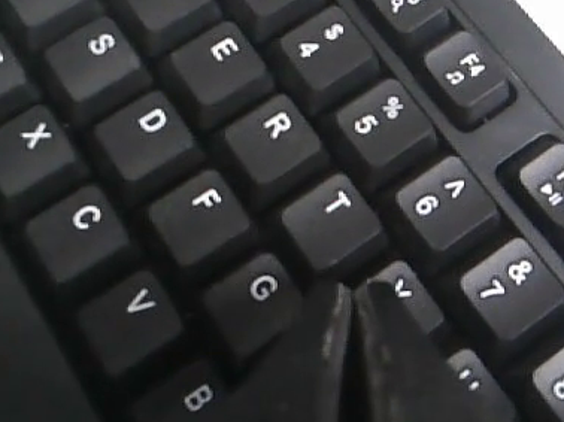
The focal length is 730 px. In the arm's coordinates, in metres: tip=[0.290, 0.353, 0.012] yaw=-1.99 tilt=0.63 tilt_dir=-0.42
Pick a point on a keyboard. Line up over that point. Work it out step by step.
Keyboard: pixel (188, 81)
Spot straight below the gripper: (350, 374)
Error right in the image ≈ -0.031 m
Error up in the image ≈ 0.053 m
Image right, in the arm's axes = (cos(yaw), sin(yaw)) = (cos(-1.99), sin(-1.99)) = (-0.407, -0.913)
Image up, in the arm's axes = (-sin(yaw), cos(yaw)) = (0.913, -0.407)
Move = error right × image right + error up × image up = -0.031 × (-0.407, -0.913) + 0.053 × (0.913, -0.407) = (0.061, 0.007) m
Target = tip + move = (0.290, 0.353) + (0.061, 0.007) = (0.351, 0.360) m
Length of the move = √(0.061² + 0.007²) = 0.061 m
Lined up to begin with (within 0.02 m)? 0.061 ≥ 0.02, so no
